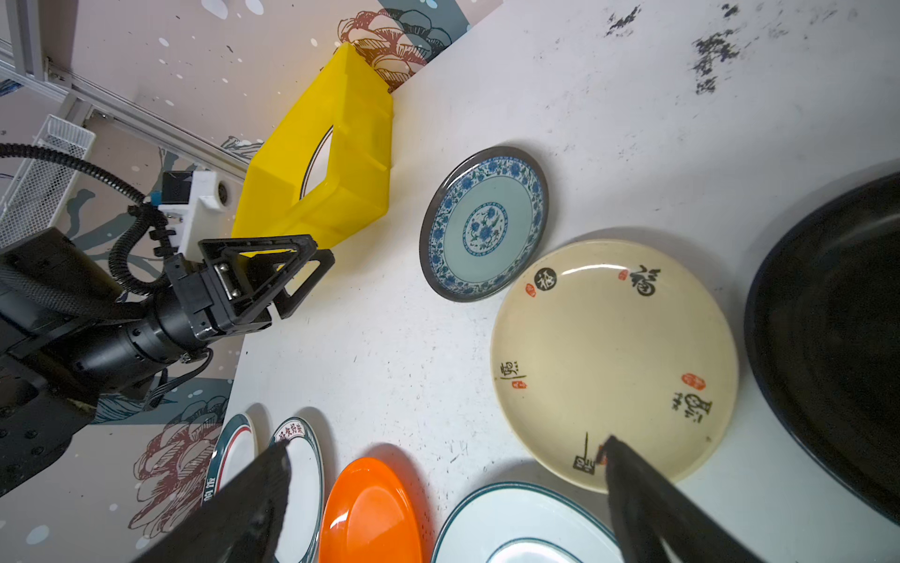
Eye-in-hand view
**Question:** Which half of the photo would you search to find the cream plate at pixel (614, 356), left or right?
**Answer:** Right

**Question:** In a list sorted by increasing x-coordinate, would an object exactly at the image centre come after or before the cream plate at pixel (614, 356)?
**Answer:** Before

